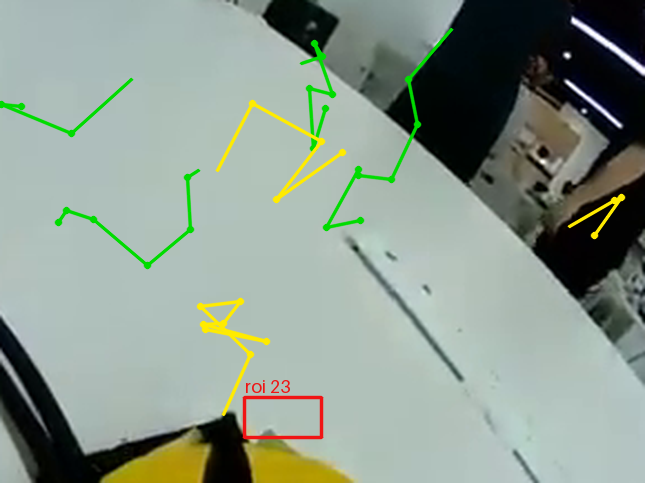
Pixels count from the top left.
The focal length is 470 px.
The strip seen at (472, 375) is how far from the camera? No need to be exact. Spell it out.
twenty-seven centimetres
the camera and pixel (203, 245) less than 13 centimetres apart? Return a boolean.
false
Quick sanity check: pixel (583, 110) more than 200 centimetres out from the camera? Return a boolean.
true
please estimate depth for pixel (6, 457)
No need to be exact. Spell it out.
nine centimetres
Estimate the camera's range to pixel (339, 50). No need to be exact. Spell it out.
two hundred forty-one centimetres
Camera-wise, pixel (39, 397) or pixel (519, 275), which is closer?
pixel (39, 397)
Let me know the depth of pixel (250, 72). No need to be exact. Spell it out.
fifty-six centimetres
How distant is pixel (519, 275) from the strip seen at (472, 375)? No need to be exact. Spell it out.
thirty-five centimetres
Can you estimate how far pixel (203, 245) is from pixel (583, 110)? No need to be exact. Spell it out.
five hundred eighty-one centimetres
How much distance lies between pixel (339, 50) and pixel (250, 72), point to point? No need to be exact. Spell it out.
two hundred four centimetres
